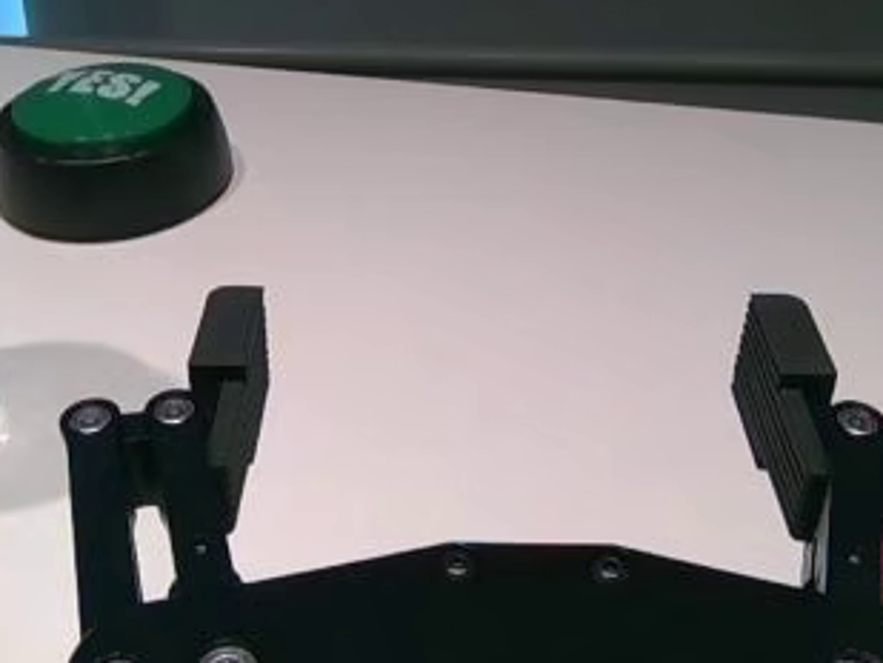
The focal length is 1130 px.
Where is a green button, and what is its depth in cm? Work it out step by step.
Pixel: (90, 112)
Edges: (12, 110), (187, 110)
Apparent size = 187 - 12 = 175 px
Physical size ≈ 6.0 cm
Depth = focal length × physical size / apparent size = 1130 × 6.0 / 175 = 38.7 cm
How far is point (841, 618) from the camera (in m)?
0.107
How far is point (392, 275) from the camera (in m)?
0.360
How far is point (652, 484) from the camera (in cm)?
28.1
